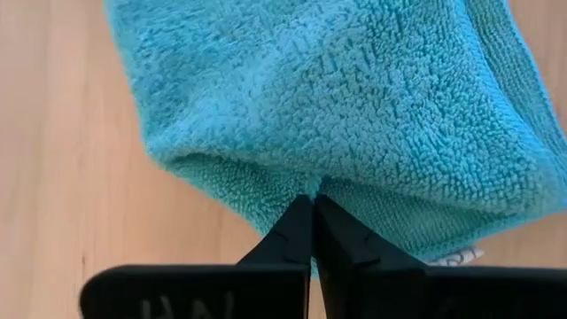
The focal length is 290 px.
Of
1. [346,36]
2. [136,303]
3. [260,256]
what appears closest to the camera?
[136,303]

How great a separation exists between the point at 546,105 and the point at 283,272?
0.130 m

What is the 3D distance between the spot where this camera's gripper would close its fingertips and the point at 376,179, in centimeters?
2.8

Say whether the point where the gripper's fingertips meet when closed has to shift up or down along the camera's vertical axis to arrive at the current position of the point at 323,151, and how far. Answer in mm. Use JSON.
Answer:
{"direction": "up", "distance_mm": 23}

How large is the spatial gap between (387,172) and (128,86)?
0.122 m

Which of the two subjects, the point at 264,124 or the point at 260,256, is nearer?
the point at 260,256

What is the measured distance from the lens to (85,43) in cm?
13.6

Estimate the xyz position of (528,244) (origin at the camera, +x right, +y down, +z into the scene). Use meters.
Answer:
(0.098, 0.033, 0.115)

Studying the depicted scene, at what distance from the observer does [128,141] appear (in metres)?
0.134

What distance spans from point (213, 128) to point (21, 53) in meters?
0.113

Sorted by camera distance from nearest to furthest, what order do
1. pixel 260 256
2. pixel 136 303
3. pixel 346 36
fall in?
pixel 136 303, pixel 260 256, pixel 346 36

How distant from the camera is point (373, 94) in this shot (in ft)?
0.364

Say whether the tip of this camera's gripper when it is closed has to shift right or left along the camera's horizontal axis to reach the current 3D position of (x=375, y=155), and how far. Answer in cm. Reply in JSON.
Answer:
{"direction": "right", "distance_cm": 2.4}

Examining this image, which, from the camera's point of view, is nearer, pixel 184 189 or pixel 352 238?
pixel 352 238

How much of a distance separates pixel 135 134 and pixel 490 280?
0.459 ft

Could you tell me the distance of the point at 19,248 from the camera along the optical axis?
0.141m

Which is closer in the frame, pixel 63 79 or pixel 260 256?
pixel 260 256

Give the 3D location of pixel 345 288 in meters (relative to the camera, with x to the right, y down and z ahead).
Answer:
(0.014, 0.030, 0.067)

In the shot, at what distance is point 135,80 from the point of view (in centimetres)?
12.2

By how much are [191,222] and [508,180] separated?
0.424 feet

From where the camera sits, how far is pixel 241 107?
11.4cm

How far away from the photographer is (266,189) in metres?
0.122

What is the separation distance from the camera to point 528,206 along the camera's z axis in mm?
106

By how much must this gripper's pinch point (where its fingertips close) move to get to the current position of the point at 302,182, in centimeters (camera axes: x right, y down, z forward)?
(-0.3, -1.1, 1.2)

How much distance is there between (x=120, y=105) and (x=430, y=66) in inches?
5.38

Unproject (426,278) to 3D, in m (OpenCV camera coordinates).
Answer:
(0.018, 0.015, 0.037)

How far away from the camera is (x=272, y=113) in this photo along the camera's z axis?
0.111 meters
